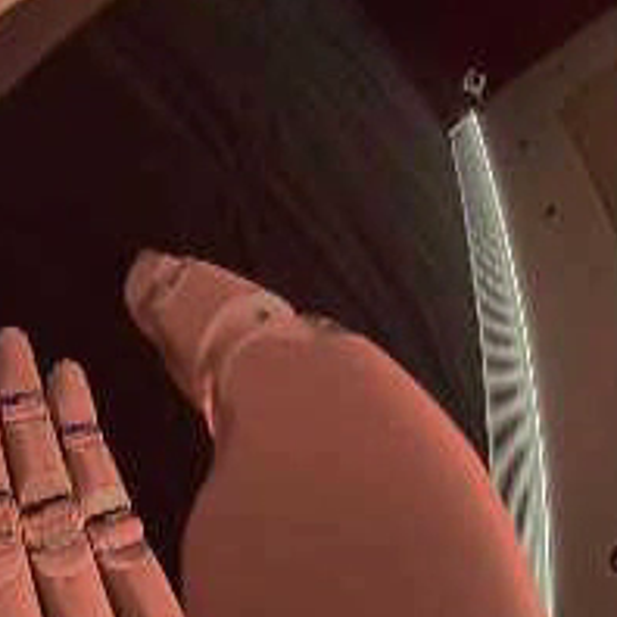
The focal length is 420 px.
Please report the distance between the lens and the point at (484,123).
The depth at the point at (484,123) is 9.3 ft.
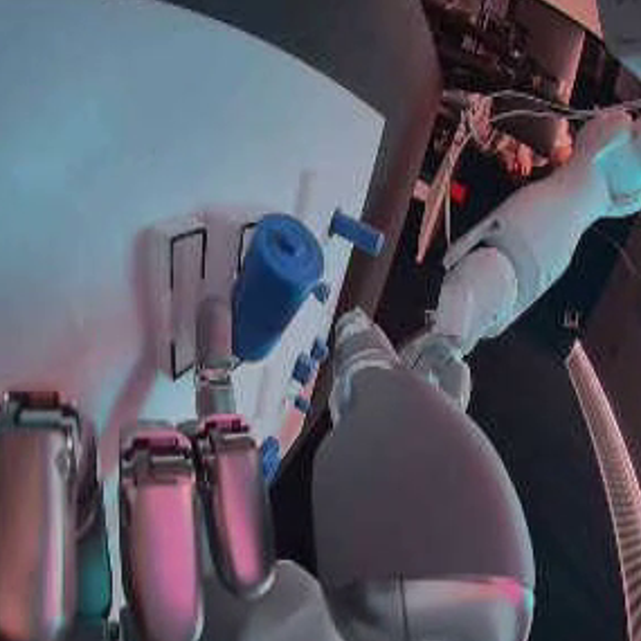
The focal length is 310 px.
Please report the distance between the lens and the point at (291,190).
The depth at the point at (291,190) is 0.6 ft.
